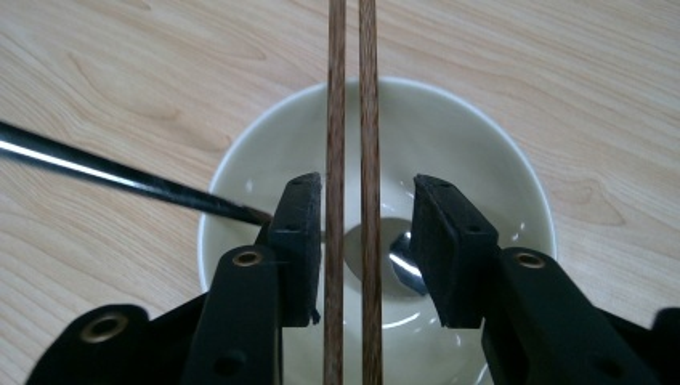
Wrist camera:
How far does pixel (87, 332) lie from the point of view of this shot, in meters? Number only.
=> 0.06
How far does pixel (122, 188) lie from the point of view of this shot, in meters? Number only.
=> 0.11
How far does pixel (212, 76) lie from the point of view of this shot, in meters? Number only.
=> 0.23
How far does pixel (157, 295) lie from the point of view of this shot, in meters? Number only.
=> 0.18
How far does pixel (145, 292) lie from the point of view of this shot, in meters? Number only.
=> 0.18
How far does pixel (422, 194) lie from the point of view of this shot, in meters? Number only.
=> 0.10
